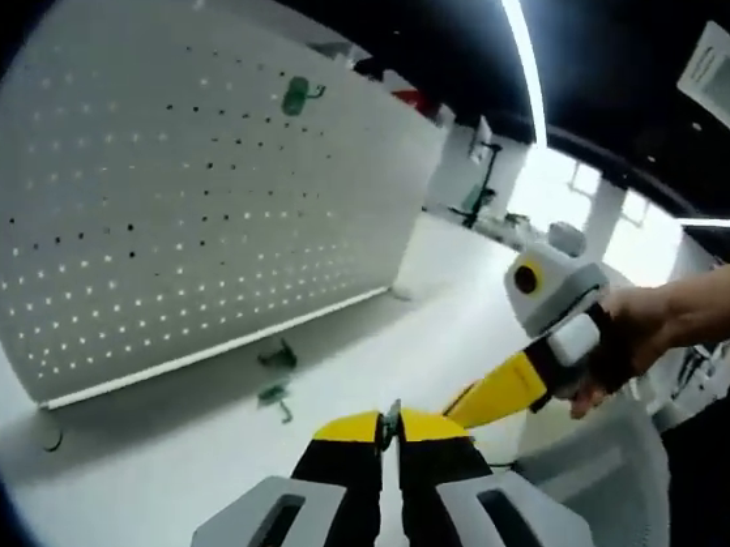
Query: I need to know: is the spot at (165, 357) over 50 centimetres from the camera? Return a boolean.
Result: false
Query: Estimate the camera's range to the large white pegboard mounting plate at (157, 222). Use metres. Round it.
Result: 0.20 metres
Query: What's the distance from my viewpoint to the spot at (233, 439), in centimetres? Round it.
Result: 22 centimetres
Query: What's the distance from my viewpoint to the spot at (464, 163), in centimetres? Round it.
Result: 458 centimetres
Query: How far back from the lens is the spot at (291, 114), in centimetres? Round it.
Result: 25 centimetres
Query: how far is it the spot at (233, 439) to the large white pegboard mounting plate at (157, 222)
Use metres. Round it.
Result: 0.22 metres
